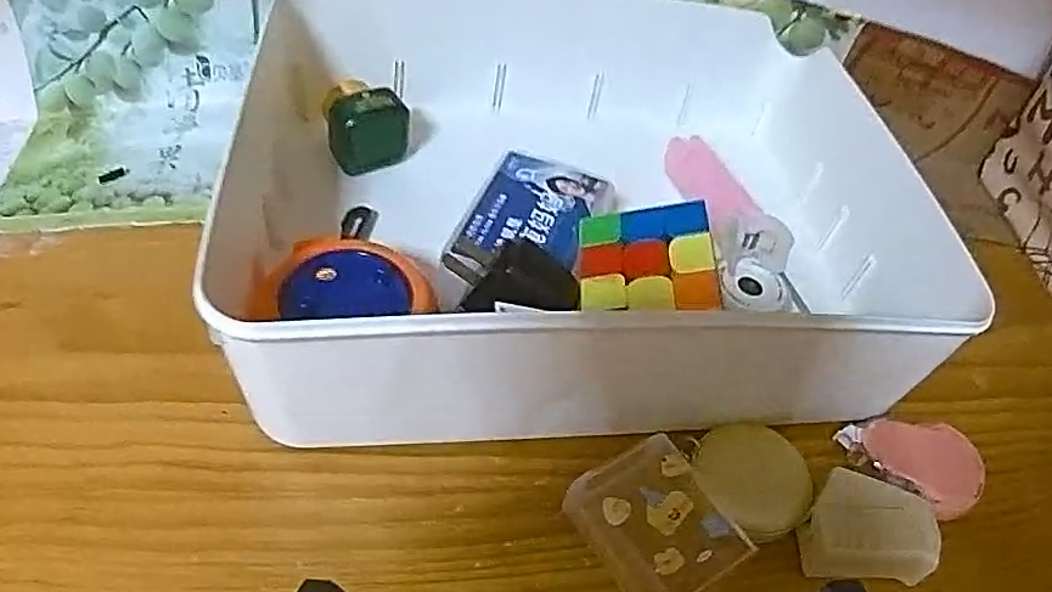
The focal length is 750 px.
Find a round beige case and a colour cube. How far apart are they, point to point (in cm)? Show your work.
Round beige case: pixel (750, 480), depth ~ 29.5 cm
Colour cube: pixel (647, 255), depth ~ 28.9 cm
Difference in the image plane ~ 9.9 cm
Depth difference = 29.5 - 28.9 = 0.6 cm
Total distance = sqrt(difference in the image plane**2 + depth difference**2) = sqrt(9.9**2 + 0.6**2) = 9.9 cm
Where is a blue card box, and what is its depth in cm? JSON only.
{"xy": [528, 210], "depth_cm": 32.9}
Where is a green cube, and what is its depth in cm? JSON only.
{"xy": [367, 128], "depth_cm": 34.6}
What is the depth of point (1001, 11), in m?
0.398
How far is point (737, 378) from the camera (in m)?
0.281
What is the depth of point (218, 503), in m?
0.260
